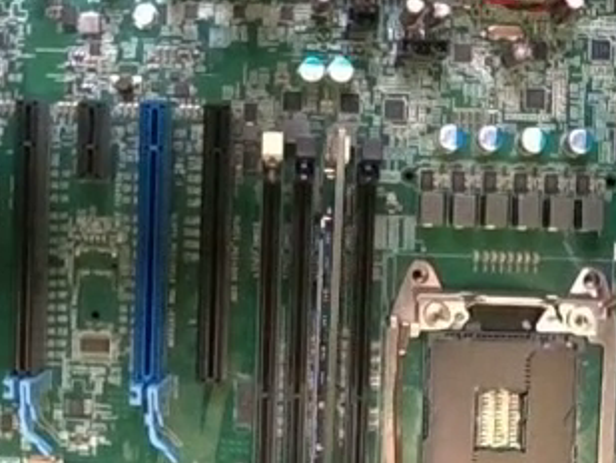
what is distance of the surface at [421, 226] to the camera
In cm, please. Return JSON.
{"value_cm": 26.3}
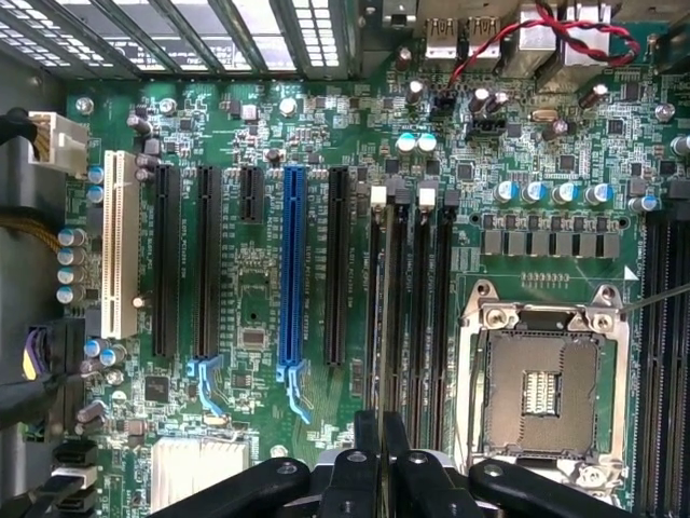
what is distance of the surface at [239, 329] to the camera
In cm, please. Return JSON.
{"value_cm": 20.5}
